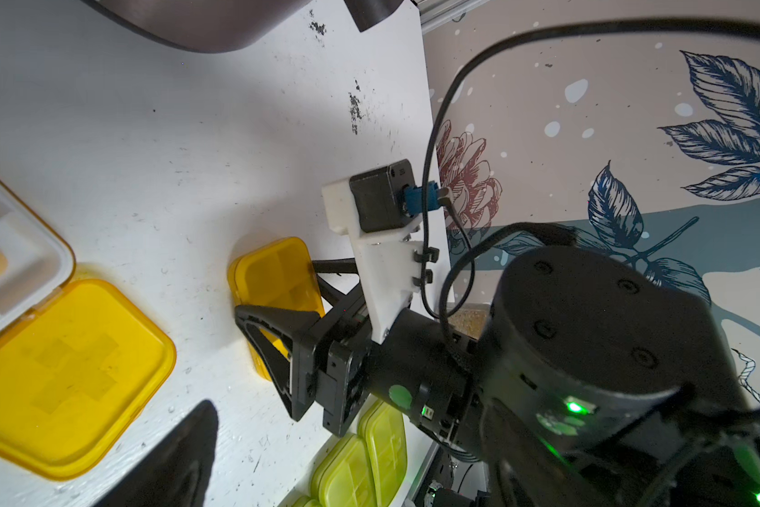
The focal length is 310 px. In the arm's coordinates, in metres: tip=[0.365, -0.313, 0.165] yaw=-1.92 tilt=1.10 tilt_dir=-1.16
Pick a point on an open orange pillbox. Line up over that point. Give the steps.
Open orange pillbox: pixel (55, 377)
Where the gripper would land: (144, 362)
Error right in the image ≈ -0.039 m
Error up in the image ≈ -0.002 m
Image right, in the arm's axes = (cos(yaw), sin(yaw)) = (cos(-1.92), sin(-1.92)) = (-0.342, -0.940)
Image up, in the arm's axes = (-sin(yaw), cos(yaw)) = (0.940, -0.342)
Move = error right × image right + error up × image up = -0.039 × (-0.342, -0.940) + (-0.002) × (0.940, -0.342) = (0.011, 0.037) m
New position = tip + move = (0.365, -0.313) + (0.011, 0.037) = (0.376, -0.276) m
Distance to move = √(0.011² + 0.037²) = 0.039 m
Already lined up (within 0.02 m)? 0.039 ≥ 0.02, so no
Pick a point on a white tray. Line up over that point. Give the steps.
White tray: pixel (8, 218)
Where the gripper would land: (144, 362)
Error right in the image ≈ -0.064 m
Error up in the image ≈ 0.065 m
Image right, in the arm's axes = (cos(yaw), sin(yaw)) = (cos(-1.92), sin(-1.92)) = (-0.342, -0.940)
Image up, in the arm's axes = (-sin(yaw), cos(yaw)) = (0.940, -0.342)
Move = error right × image right + error up × image up = -0.064 × (-0.342, -0.940) + 0.065 × (0.940, -0.342) = (0.083, 0.038) m
New position = tip + move = (0.365, -0.313) + (0.083, 0.038) = (0.448, -0.275) m
Distance to move = √(0.083² + 0.038²) = 0.091 m
Already lined up (within 0.02 m)? 0.091 ≥ 0.02, so no
